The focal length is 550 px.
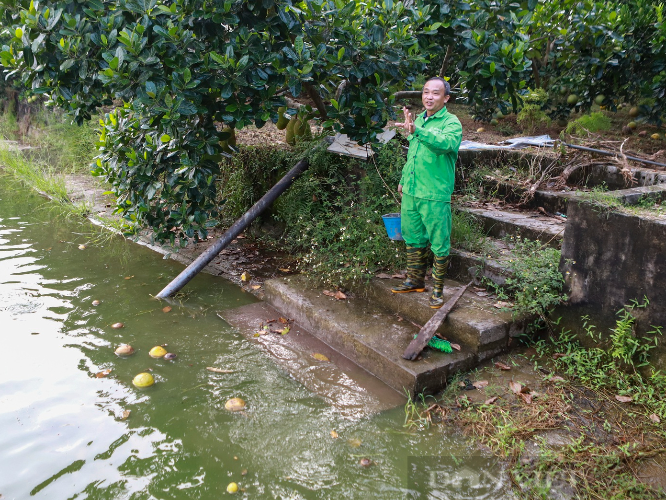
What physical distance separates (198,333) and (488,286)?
2348mm

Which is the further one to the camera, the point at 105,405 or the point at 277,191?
the point at 277,191

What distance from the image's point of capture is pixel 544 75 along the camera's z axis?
8.57 m

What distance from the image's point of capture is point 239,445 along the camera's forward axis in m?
3.11

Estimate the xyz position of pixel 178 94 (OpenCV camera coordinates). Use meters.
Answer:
(-1.17, -1.17, 4.05)

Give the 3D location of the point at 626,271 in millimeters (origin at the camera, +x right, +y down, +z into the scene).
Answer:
(1804, 130, 3525)

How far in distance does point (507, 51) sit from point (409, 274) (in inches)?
82.2

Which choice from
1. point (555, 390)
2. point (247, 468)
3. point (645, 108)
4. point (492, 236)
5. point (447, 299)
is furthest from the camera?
point (645, 108)

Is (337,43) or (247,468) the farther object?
(337,43)

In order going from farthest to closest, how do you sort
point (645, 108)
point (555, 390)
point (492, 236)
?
point (645, 108) → point (492, 236) → point (555, 390)

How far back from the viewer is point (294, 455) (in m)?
3.03

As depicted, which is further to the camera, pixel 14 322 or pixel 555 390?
pixel 14 322

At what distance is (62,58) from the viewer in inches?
167

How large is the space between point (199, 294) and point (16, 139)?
34.4 feet

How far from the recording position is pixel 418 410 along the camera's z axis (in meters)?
3.46

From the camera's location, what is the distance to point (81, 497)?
2674mm

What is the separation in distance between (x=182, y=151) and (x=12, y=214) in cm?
472

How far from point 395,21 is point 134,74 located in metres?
2.09

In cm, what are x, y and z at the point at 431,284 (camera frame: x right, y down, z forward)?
(78, 28, 446)

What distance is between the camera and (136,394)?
3.57 m

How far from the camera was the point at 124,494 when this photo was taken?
2711 millimetres

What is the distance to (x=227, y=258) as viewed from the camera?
619cm

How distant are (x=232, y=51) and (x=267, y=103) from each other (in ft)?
1.61
